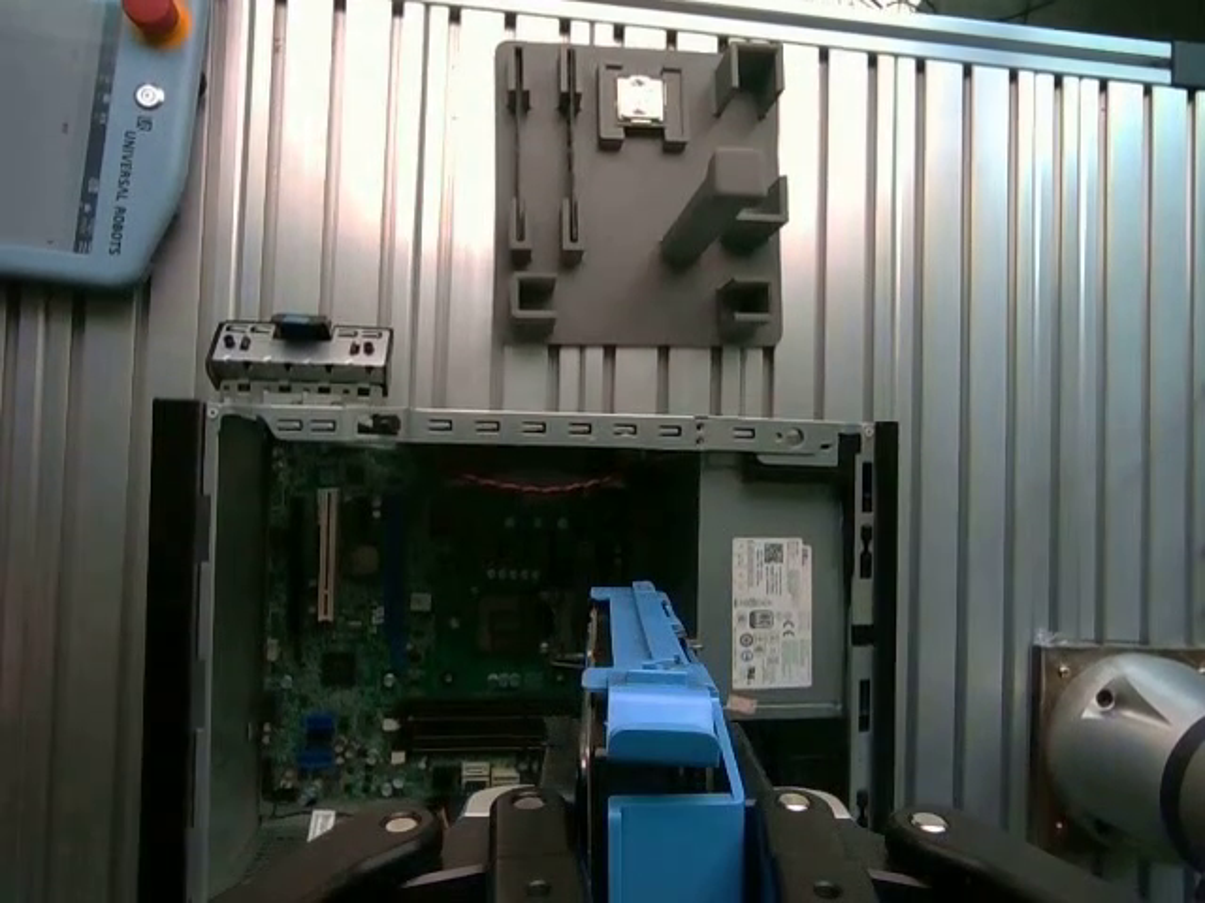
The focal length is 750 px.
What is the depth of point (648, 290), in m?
0.538
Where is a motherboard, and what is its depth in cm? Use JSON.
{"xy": [435, 623], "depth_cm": 49.8}
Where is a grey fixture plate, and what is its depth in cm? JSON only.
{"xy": [641, 189], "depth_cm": 53.8}
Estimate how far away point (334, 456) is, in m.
0.493
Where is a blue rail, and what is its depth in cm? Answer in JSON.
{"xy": [650, 723], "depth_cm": 11.6}
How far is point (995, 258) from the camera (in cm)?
58.3
